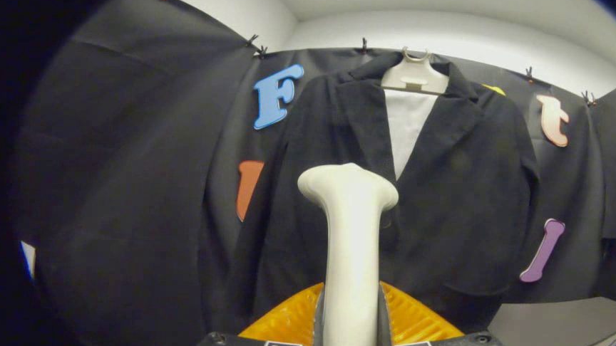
- depth from camera for the spot at x=219, y=207
Reply in plain English.
- I'd estimate 992 millimetres.
- Looking at this photo, what's the depth of the spot at x=234, y=171? Reply in plain English.
- Its depth is about 1034 millimetres.
- Where along the depth axis is the spot at x=169, y=166, counting from the camera? Reply in plain English.
- The camera is 834 millimetres from the spot at x=169, y=166.
- What depth would a depth sensor at the camera report for the spot at x=433, y=331? Reply in plain English.
- Close to 67 millimetres.
- Range to the spot at x=271, y=113? Reply in plain English.
- Maybe 1010 millimetres.
- How far back from the lens is the spot at x=219, y=289? Reply in plain English.
- I'd say 999 millimetres.
